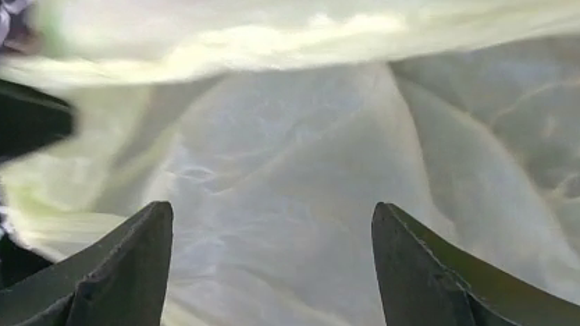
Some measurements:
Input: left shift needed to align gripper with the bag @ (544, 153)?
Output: No.
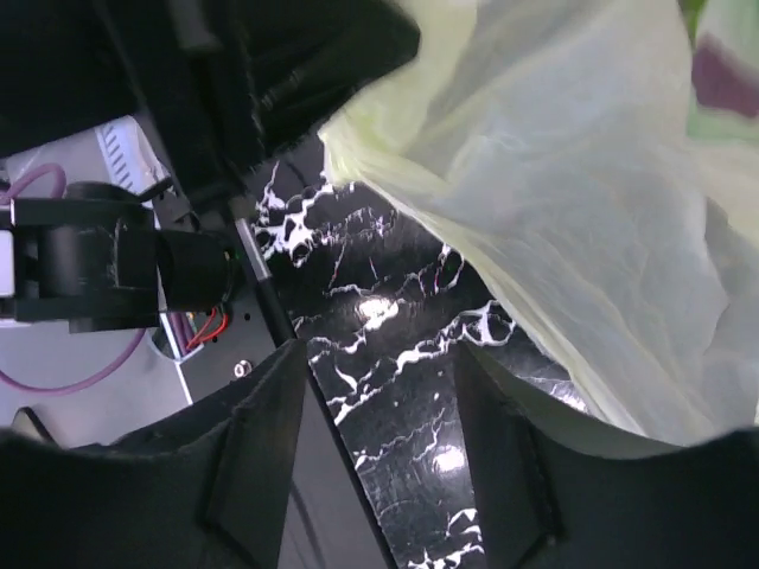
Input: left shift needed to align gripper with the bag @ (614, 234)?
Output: No.
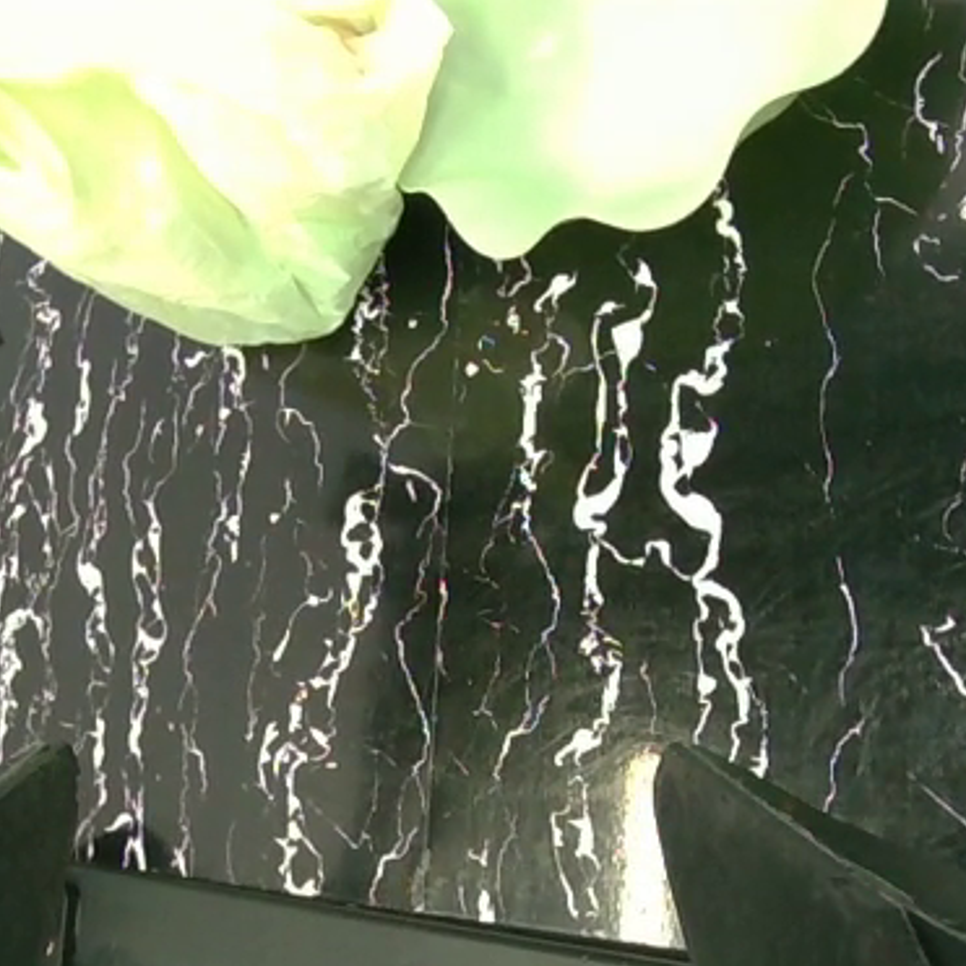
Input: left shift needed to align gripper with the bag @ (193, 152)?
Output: Yes.
